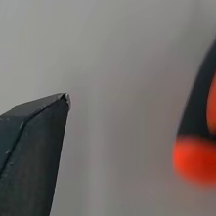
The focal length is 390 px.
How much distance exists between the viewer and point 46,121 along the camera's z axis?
3.53 inches

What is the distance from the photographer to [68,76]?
6.48 inches

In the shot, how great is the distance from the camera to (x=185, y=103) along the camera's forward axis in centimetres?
15.3

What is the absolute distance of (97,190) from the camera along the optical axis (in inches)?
5.66

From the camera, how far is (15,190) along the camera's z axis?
0.234ft

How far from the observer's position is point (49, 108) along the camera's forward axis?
9.1 centimetres

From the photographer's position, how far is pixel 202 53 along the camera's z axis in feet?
0.526

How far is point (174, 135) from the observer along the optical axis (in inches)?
5.83
